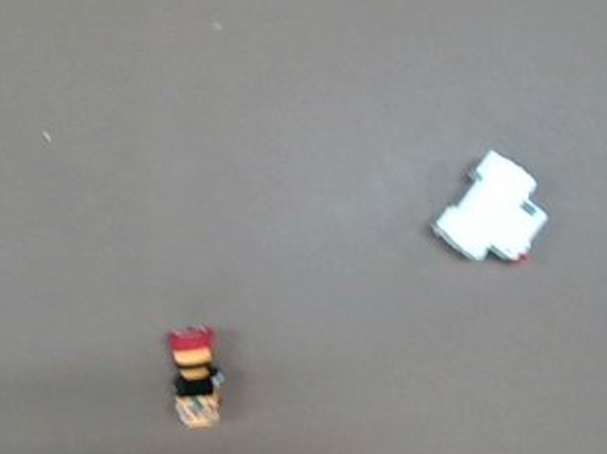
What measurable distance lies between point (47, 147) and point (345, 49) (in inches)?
10.24

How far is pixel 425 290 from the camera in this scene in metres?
0.64

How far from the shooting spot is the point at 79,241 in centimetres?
63.9

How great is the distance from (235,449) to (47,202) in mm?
261

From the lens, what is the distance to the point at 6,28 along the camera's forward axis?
2.119 ft

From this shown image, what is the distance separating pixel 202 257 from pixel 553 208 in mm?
296

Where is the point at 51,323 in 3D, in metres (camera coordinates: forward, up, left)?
(0.636, -0.083, 0.213)

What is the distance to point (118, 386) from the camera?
0.63m

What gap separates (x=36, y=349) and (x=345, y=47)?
0.36m

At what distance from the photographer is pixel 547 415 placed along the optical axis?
0.63 meters

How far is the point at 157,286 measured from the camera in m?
0.64

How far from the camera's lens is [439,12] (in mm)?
644

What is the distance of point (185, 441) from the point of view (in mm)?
632

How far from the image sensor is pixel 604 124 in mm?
639

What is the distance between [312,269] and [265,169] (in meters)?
0.09

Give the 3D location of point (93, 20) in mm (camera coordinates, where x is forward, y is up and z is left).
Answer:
(645, 168, 173)

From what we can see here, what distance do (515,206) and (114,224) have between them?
1.077ft

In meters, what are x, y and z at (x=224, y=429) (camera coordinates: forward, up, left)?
(0.633, -0.173, 0.068)
